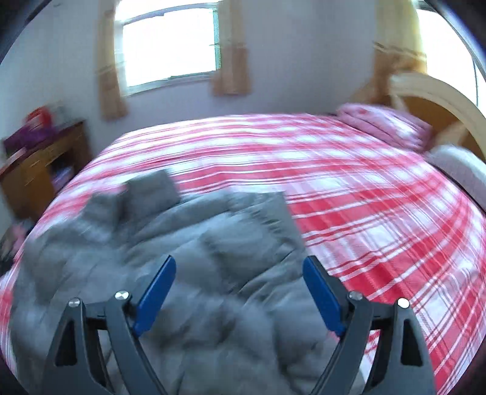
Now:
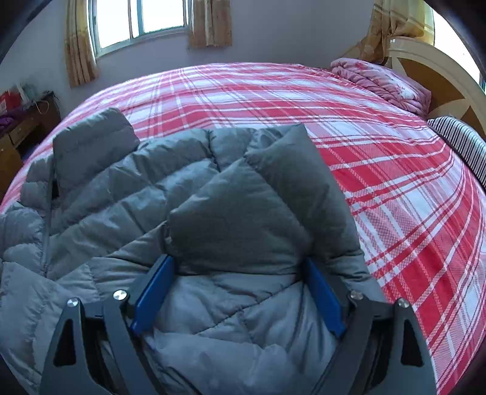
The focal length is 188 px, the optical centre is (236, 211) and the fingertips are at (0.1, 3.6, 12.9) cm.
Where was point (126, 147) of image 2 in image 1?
[174, 199]
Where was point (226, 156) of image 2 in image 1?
[237, 210]
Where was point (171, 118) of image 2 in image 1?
[200, 176]
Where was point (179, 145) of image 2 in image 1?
[209, 203]
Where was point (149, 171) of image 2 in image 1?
[190, 215]
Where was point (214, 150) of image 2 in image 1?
[230, 207]
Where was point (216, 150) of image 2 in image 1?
[231, 207]
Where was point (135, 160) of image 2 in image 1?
[182, 209]
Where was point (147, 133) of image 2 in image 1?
[183, 186]
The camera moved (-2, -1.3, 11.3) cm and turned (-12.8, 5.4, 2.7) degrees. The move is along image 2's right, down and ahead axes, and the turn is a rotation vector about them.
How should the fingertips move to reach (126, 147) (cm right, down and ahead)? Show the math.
Same point in image 1: (174, 199)
Lens distortion: too large to triangulate
Depth: about 15.8 cm
Right of the camera: about -11.1 cm
Down from the camera: about -6.4 cm
From the fingertips = (right, down, depth) - fingertips = (-11.1, -6.4, 15.8) - (0.1, 3.6, 12.9) = (-11.2, -10.0, 2.9) cm
Is that point where the fingertips would close? no
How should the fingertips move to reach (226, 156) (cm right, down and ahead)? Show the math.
Same point in image 1: (237, 210)
Lens distortion: too large to triangulate
Depth: about 15.3 cm
Right of the camera: about -0.9 cm
Down from the camera: about -4.6 cm
From the fingertips = (right, down, depth) - fingertips = (-0.9, -4.6, 15.3) - (0.1, 3.6, 12.9) = (-1.0, -8.2, 2.4) cm
Is that point where the fingertips would close? no
